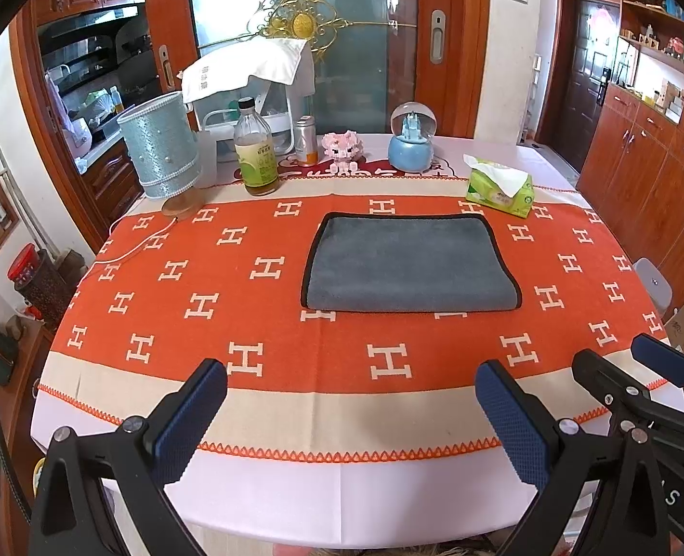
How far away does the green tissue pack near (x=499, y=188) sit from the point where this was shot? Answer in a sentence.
The green tissue pack near (x=499, y=188) sits 46.9 cm from the camera.
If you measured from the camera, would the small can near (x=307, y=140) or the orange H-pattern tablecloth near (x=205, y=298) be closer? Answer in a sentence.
Between the small can near (x=307, y=140) and the orange H-pattern tablecloth near (x=205, y=298), the one that comes first in depth is the orange H-pattern tablecloth.
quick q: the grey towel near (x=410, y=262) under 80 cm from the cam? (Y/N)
Y
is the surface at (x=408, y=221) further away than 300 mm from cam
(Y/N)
Y
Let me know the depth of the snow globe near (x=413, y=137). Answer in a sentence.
The snow globe near (x=413, y=137) is at a depth of 56.8 cm.
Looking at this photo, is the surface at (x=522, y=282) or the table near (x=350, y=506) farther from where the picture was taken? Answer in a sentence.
Given the surface at (x=522, y=282) and the table near (x=350, y=506), the farther one from the lens is the surface at (x=522, y=282).
